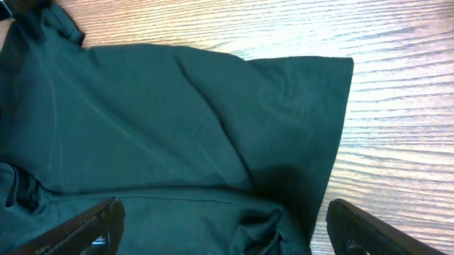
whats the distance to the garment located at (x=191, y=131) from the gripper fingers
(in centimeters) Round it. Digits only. 20
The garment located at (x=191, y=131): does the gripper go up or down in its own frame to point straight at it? down
